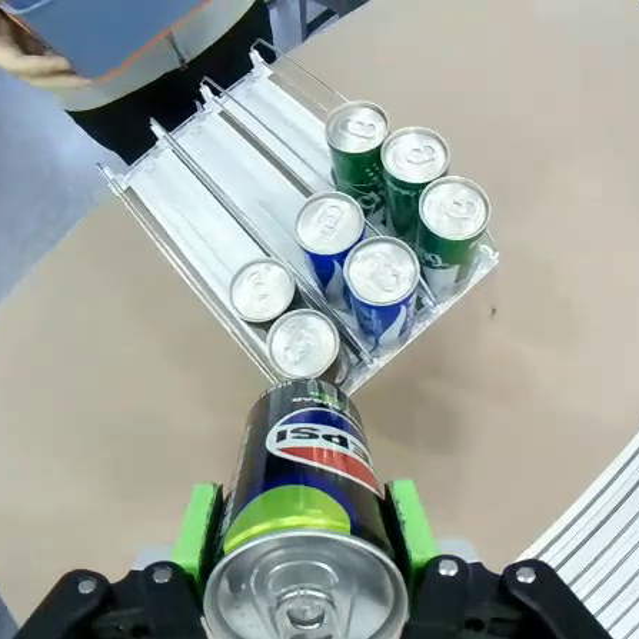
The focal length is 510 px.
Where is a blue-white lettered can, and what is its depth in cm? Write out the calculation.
Location: (382, 265)
Edge pixels: (348, 291), (416, 291)
Apparent span = 416 − 348 = 68 px
Actual span ≈ 4.7 cm
Depth = focal length × actual span / apparent span = 510 × 4.7 / 68 = 35.2 cm
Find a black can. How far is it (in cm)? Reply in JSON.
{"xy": [306, 546], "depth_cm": 10.4}
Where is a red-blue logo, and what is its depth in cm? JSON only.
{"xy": [322, 439], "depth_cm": 14.6}
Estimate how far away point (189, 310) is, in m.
0.526
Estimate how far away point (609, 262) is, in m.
0.461
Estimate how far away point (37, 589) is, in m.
0.483
